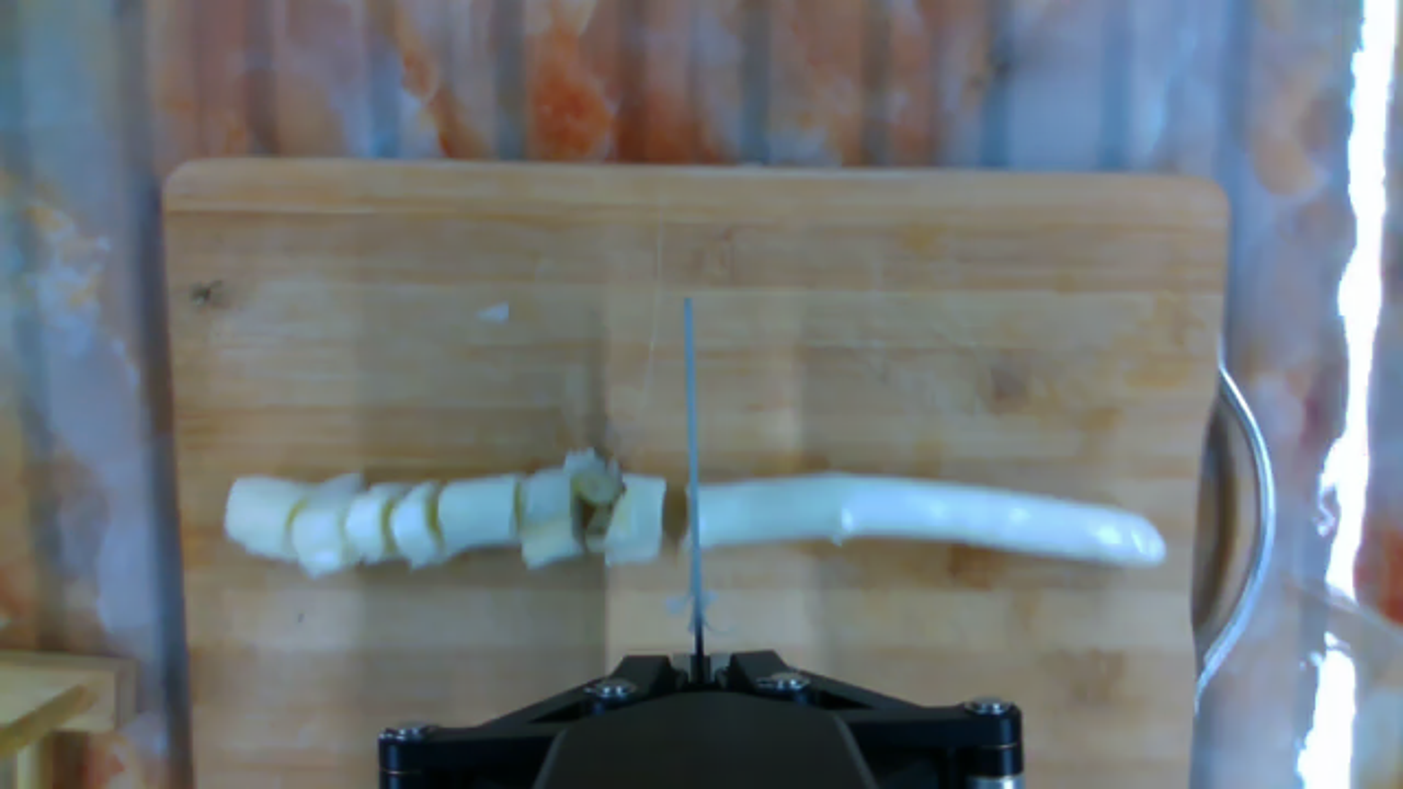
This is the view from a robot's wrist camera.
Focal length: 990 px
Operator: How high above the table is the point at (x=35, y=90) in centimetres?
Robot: 0
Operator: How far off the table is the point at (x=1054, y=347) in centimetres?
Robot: 2
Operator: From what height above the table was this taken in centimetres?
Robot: 34
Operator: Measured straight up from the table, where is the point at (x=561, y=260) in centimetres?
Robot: 2
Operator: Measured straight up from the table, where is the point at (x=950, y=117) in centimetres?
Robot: 0
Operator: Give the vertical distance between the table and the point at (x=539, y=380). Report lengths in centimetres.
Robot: 2
